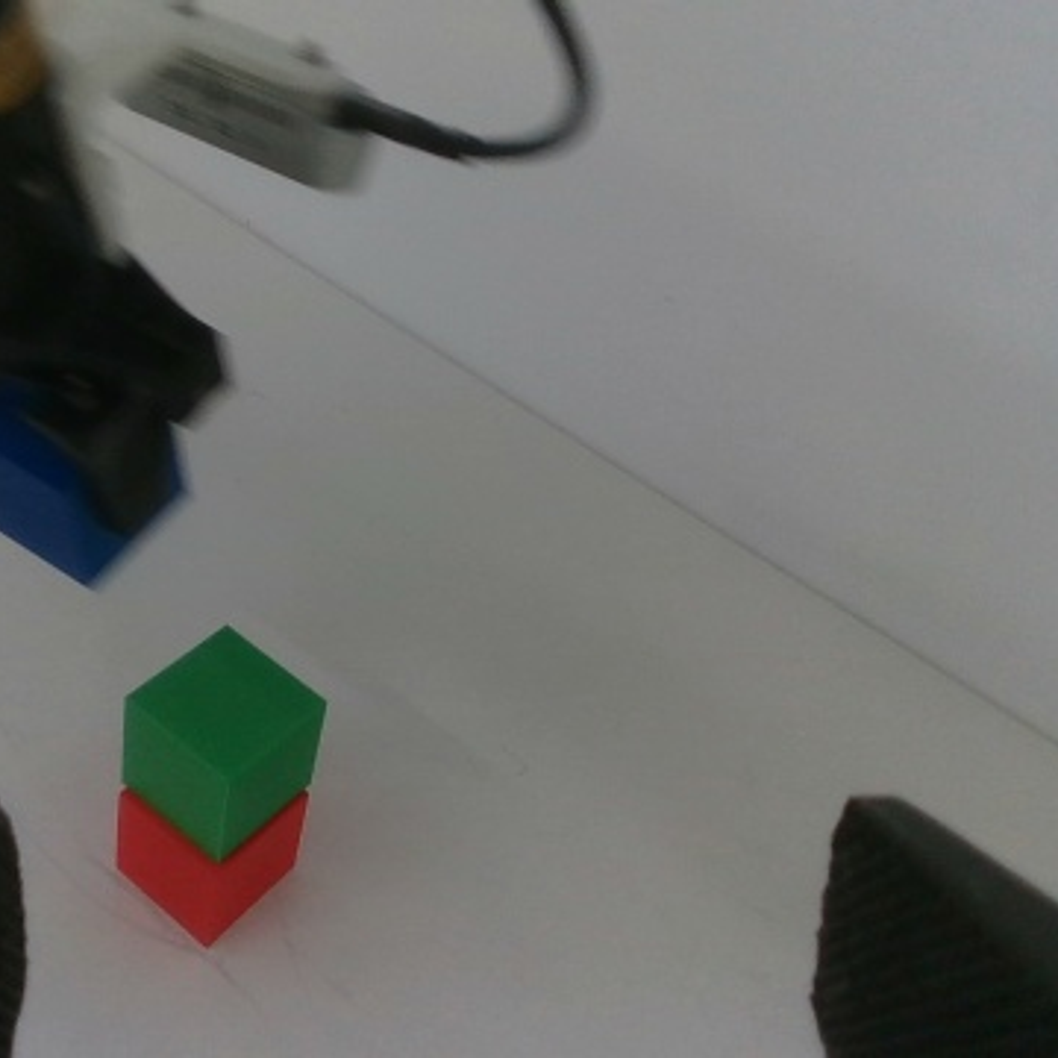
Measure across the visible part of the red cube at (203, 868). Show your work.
Physical size ≈ 6.5 cm
Endpoints: (119, 868), (289, 868)
Size in the image = 289 - 119 = 170 px
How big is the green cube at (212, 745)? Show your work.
Physical size ≈ 6.6 cm
Endpoints: (159, 809), (279, 668)
Size in the image = √((279 - 159)² + (809 - 668)²) = 185 px
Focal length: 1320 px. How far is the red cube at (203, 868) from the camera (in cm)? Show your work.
Depth = focal length · physical size / size in the image = 1320 · 6.5 / 170 = 50.5 cm
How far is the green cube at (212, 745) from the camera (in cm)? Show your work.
Depth = focal length · physical size / size in the image = 1320 · 6.6 / 185 = 47.1 cm
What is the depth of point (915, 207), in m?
0.588
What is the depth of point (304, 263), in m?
0.864
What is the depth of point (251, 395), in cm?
75.6
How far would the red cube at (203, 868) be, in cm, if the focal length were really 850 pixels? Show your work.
Depth = focal length · physical size / size in the image = 850 · 6.5 / 170 = 32.5 cm
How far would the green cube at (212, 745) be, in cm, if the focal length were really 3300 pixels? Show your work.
Depth = focal length · physical size / size in the image = 3300 · 6.6 / 185 = 117.7 cm
